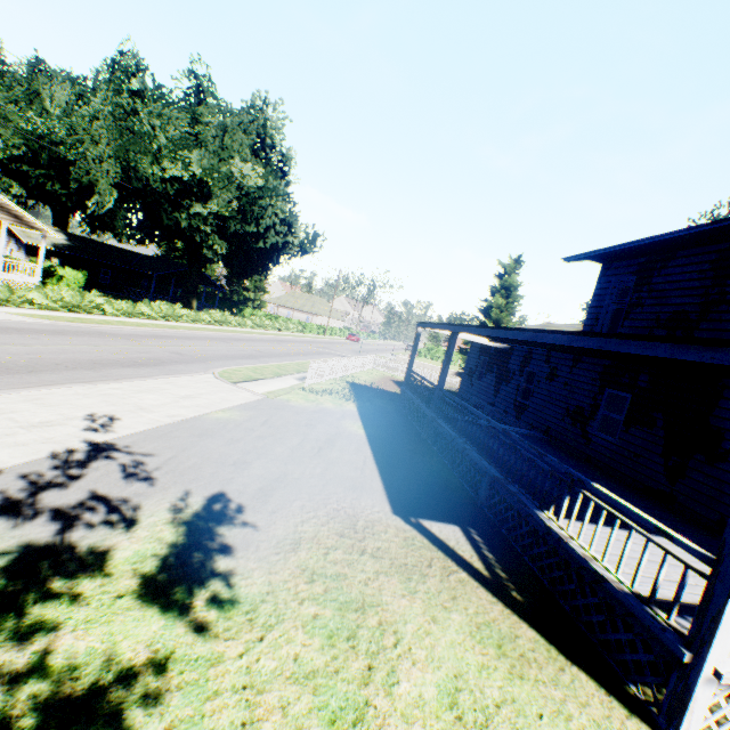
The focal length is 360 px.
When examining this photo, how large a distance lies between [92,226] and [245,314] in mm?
25630

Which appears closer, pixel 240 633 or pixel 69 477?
pixel 240 633

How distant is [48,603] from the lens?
379 cm

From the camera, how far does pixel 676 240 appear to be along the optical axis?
10.1m

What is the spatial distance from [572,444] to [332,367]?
500 inches

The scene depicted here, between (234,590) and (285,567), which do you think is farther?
(285,567)

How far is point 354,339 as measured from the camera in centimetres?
6819

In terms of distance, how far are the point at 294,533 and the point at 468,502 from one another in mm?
4753

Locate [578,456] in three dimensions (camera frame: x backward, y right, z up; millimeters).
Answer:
(-12742, 7466, -3205)

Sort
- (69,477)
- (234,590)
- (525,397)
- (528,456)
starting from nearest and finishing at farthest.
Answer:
(234,590), (69,477), (528,456), (525,397)

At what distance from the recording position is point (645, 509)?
8750 mm

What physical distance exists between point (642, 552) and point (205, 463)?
7535 millimetres

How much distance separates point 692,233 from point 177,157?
3122cm

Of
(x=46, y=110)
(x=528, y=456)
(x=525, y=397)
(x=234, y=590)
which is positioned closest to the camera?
(x=234, y=590)

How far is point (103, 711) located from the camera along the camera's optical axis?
3004 millimetres

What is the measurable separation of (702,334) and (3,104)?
65876 mm

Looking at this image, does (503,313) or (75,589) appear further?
(503,313)

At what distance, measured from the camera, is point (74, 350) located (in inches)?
546

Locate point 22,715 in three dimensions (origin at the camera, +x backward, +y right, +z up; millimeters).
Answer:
(-2848, -2674, -2736)

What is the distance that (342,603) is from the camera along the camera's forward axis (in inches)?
188

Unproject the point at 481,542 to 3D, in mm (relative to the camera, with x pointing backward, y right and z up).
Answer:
(-7207, 2309, -3502)

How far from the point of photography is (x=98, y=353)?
566 inches

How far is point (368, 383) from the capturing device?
2367 centimetres
